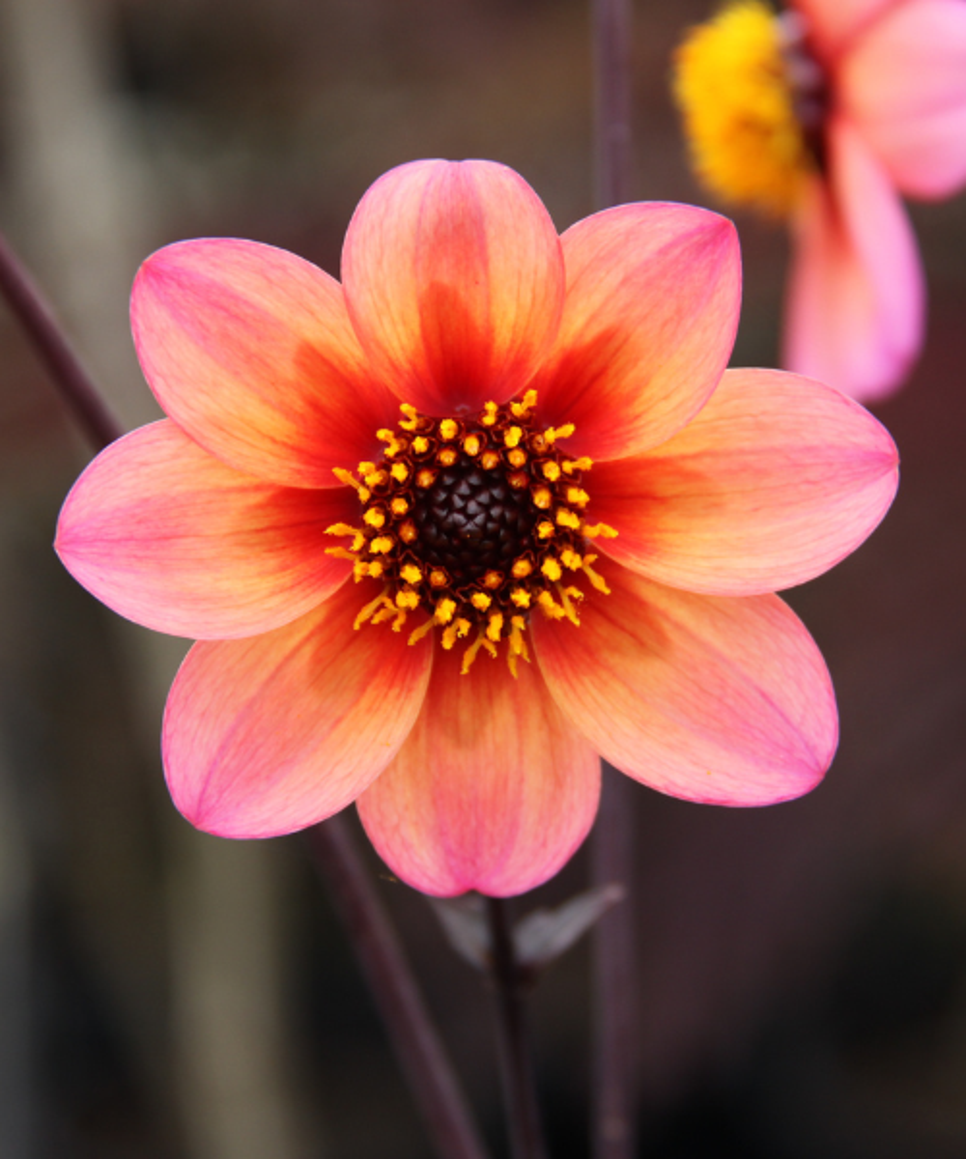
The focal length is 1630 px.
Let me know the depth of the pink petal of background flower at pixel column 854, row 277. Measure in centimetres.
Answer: 22.1 cm.
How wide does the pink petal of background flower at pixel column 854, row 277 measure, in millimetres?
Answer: 18 mm.
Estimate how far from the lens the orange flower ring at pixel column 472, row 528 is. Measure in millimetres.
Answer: 164 mm.
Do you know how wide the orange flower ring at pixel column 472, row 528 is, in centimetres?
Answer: 2.8 cm.
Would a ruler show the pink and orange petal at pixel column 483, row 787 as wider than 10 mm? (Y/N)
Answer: Y.
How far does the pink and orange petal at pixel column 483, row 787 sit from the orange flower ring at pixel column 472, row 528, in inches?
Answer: 1.1 in.
